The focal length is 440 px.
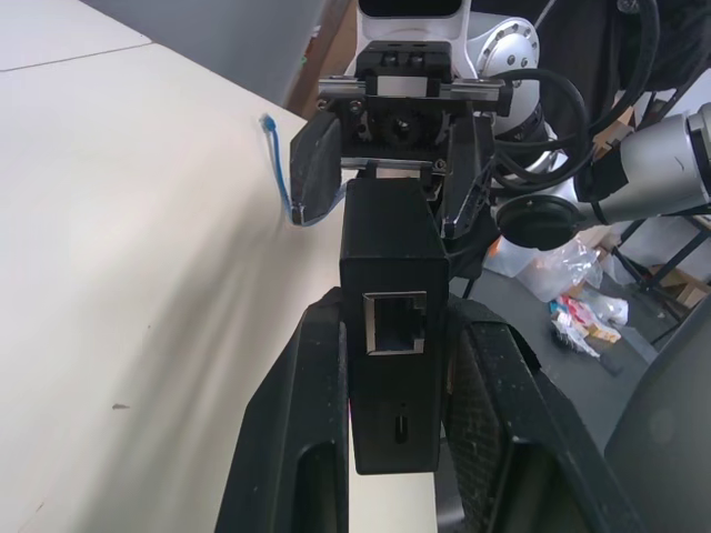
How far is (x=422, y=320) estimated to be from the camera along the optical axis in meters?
0.083

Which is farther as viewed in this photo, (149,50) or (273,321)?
(149,50)

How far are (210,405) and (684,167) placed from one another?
0.330 meters

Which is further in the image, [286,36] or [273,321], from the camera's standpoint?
[286,36]

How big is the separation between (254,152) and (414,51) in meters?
0.305

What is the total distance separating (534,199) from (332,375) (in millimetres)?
287

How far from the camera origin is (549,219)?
1.043 ft

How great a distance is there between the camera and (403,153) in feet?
0.569

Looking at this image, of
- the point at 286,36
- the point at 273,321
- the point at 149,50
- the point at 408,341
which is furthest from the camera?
the point at 286,36

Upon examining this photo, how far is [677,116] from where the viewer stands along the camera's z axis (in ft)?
0.996

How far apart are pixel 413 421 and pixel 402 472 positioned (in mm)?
16

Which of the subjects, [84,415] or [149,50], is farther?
[149,50]

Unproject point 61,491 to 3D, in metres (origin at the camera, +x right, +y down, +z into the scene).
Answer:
(-0.106, 0.080, 0.157)

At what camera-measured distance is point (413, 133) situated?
17.0cm

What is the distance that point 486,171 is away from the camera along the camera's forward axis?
0.145 metres

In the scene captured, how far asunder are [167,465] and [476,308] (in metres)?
0.159

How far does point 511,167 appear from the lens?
291 millimetres

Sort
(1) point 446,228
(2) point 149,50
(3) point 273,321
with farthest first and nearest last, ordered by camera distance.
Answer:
(2) point 149,50
(3) point 273,321
(1) point 446,228

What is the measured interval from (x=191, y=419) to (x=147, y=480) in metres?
0.033

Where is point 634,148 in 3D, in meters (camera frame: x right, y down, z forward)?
(0.197, -0.085, 0.307)

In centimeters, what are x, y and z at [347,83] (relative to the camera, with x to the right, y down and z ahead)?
(-0.3, -7.1, 16.8)

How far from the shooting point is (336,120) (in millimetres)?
164

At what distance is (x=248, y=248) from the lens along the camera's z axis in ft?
1.049
